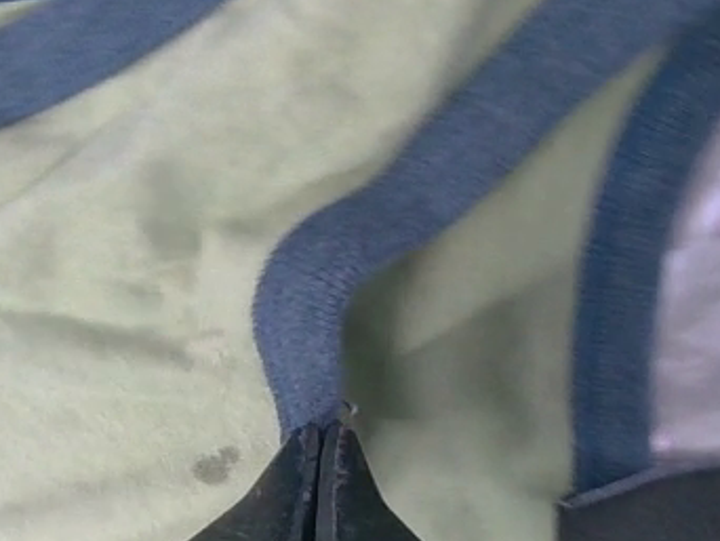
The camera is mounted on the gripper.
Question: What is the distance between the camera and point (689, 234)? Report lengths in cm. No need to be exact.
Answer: It's roughly 14 centimeters from the lens.

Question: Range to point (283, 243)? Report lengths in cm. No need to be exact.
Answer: Roughly 16 centimeters.

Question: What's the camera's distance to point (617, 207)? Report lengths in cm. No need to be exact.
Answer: Point (617, 207) sits about 14 centimeters away.

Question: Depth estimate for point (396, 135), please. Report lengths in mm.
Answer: Estimated at 147 millimeters.

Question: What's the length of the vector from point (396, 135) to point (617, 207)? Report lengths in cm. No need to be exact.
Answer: About 4 centimeters.

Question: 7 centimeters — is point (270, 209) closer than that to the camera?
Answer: no

